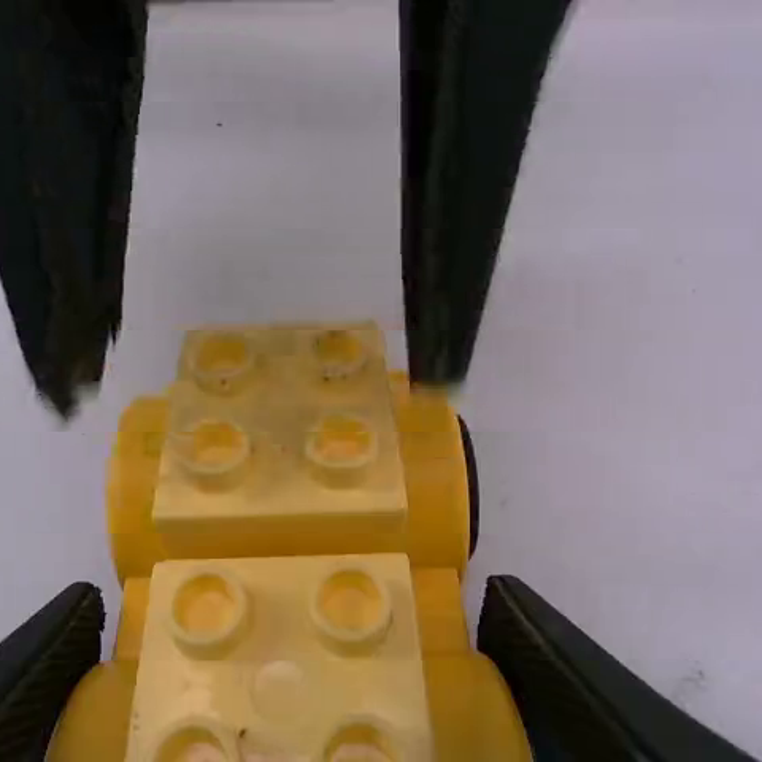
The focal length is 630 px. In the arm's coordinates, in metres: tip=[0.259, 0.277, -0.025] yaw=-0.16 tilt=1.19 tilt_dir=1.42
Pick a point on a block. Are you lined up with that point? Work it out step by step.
Block: at (275, 658)
Where the gripper would land if it went straight down: (301, 616)
Error right in the picture ≈ -0.003 m
Error up in the picture ≈ -0.013 m
Picture right, in the arm's axes = (cos(yaw), sin(yaw)) = (cos(-0.16), sin(-0.16)) = (0.987, -0.159)
Picture up, in the arm's axes = (-sin(yaw), cos(yaw)) = (0.159, 0.987)
Move = error right * picture right + error up * picture up = -0.003 * (0.987, -0.159) + (-0.013) * (0.159, 0.987) = (-0.005, -0.012) m
Goal = tip + move = (0.259, 0.277) + (-0.005, -0.012) = (0.254, 0.265) m
Length of the move = sqrt((-0.005)^2 + (-0.012)^2) = 0.013 m
Lined up (within 0.02 m)? 0.013 < 0.02, so yes
